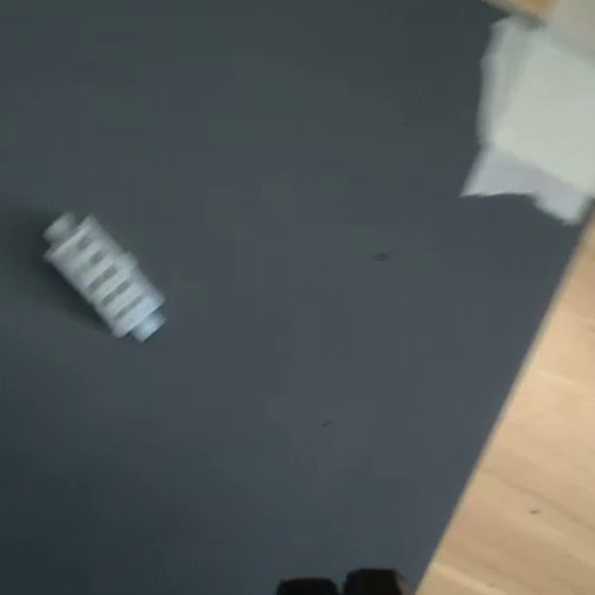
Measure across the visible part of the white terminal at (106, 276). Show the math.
True size ≈ 3.3 cm
Endpoints: (57, 221), (155, 331)
Size in pixels = sqrt((155 - 57)^2 + (331 - 221)^2) = 147 px
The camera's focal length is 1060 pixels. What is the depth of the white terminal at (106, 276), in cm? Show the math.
Distance = focal length * true size / size in pixels = 1060 * 3.3 / 147 = 23.8 cm
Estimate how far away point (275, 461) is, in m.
0.258
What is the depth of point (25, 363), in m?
0.243
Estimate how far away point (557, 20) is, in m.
0.263
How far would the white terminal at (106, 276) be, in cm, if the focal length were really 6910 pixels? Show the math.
Distance = focal length * true size / size in pixels = 6910 * 3.3 / 147 = 155.1 cm
